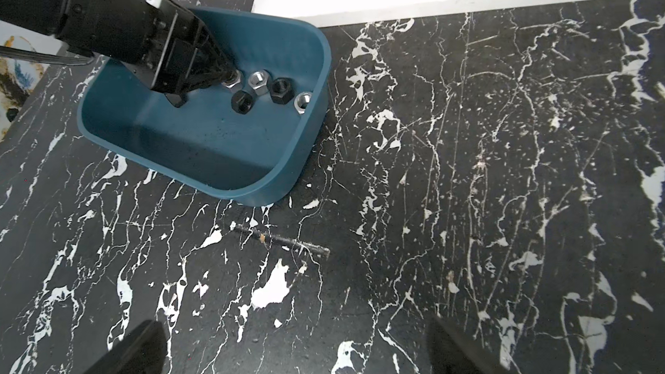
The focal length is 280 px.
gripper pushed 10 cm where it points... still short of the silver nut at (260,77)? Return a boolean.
True
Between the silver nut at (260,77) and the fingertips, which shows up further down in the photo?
The fingertips.
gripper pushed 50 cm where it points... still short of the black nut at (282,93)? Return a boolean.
False
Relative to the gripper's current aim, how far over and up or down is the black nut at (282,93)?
1.8 cm left, then 2.8 cm up.
